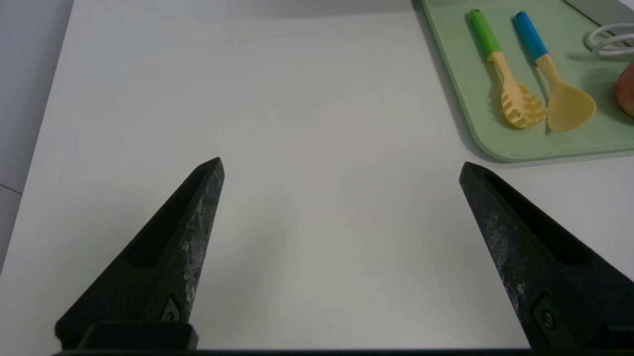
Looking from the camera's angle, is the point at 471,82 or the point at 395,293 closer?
the point at 395,293

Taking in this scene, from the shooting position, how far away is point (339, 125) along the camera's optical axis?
1.052ft

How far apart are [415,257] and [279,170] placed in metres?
0.14

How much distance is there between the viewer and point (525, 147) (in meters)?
0.31

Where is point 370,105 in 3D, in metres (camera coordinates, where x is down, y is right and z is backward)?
(-0.077, 0.056, -0.332)

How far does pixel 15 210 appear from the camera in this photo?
28.7 cm

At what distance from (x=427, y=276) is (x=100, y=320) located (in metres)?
0.25

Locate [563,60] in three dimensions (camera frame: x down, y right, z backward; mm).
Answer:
(-136, 282, -360)

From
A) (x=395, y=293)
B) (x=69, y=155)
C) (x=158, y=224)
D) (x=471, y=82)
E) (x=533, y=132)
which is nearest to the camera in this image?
(x=158, y=224)

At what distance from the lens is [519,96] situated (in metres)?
0.33

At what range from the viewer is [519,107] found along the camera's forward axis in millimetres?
320

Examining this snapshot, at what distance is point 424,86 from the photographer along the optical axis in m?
0.34

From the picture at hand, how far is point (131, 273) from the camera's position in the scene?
0.232 feet

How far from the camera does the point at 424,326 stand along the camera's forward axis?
24.7cm

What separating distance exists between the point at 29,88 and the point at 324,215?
32.7 cm

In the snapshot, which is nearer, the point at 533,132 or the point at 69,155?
the point at 69,155

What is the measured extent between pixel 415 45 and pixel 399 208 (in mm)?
204

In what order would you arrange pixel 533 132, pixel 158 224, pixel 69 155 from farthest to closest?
1. pixel 533 132
2. pixel 69 155
3. pixel 158 224

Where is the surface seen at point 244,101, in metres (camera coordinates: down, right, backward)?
(-0.082, -0.075, -0.330)

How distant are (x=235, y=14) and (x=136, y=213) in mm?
260

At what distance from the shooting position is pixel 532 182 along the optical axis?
29.9 cm

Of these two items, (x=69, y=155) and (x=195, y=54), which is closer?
(x=69, y=155)

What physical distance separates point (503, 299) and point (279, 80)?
0.961 ft
